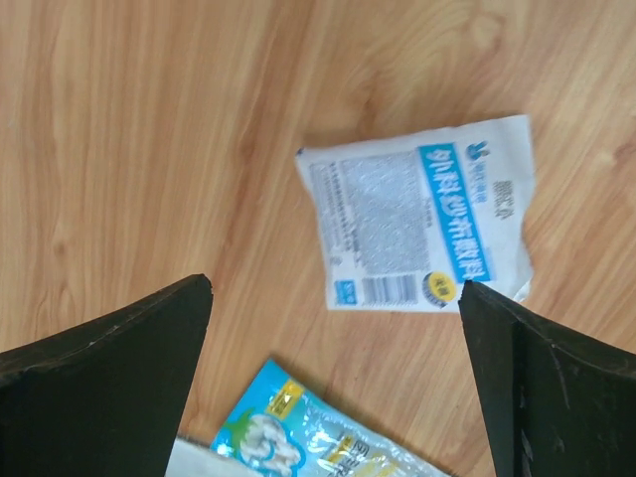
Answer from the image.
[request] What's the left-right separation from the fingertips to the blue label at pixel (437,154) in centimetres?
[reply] right: 4.5
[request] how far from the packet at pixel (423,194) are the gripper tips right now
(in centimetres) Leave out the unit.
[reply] 7.6
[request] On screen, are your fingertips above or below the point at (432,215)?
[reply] below
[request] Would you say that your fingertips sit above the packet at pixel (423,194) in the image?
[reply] no
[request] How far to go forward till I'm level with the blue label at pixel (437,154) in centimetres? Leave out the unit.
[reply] 6.9
